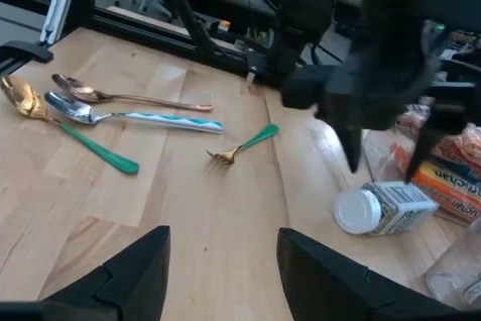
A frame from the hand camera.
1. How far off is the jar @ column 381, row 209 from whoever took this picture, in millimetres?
Around 288 millimetres.
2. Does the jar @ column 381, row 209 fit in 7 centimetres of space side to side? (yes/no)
Yes
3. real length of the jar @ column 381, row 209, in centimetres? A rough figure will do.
It comes to about 10 centimetres.
